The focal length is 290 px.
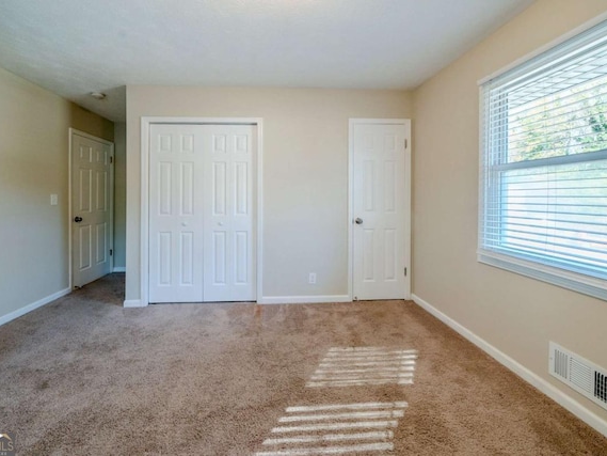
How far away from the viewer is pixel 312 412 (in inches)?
62.8

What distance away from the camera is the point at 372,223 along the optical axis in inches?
135

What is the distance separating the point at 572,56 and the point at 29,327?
453 centimetres

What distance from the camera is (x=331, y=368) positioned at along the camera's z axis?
6.70 feet

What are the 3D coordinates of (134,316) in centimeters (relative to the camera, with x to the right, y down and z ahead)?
(-172, 90, 288)

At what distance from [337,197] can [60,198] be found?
10.9 ft

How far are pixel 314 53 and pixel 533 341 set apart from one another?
265 cm

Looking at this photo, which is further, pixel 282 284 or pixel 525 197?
pixel 282 284

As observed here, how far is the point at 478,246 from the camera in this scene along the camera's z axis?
2.42m

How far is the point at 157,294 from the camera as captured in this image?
10.5 feet

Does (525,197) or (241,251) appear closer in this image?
(525,197)

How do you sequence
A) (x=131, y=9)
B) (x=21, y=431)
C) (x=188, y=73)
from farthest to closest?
(x=188, y=73), (x=131, y=9), (x=21, y=431)

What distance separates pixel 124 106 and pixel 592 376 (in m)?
5.01

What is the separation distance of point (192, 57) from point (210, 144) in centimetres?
91

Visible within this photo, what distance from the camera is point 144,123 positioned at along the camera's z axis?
10.1 feet

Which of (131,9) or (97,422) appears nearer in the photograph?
(97,422)

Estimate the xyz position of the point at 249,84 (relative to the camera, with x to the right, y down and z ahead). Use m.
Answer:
(-0.60, -1.55, 3.14)

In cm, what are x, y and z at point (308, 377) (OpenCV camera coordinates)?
(3, 98, 193)

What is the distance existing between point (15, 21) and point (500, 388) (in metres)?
4.08

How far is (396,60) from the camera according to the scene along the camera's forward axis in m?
2.68

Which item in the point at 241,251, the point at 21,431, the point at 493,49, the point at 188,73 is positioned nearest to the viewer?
the point at 21,431

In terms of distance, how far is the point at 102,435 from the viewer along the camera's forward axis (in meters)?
1.38

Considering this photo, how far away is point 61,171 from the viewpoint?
338 cm
